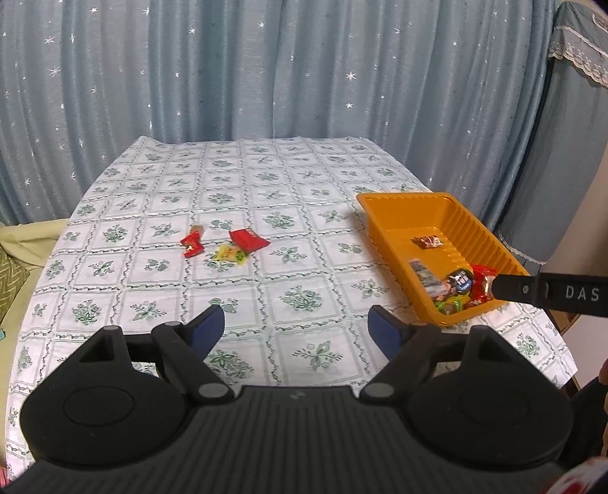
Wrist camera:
Pixel x=113, y=249 further away than pixel x=283, y=21? Return a boolean.
False
How far does pixel x=113, y=249 sit from pixel x=303, y=36?
That's roughly 790 millimetres.
Length of the straight line joining pixel x=123, y=205 and pixel x=186, y=233?
Roughly 185 millimetres.
Give me the depth of pixel x=324, y=45.
The camera is 765 millimetres from pixel x=324, y=45.
Camera-to-pixel x=478, y=263 range?
421 millimetres or so.
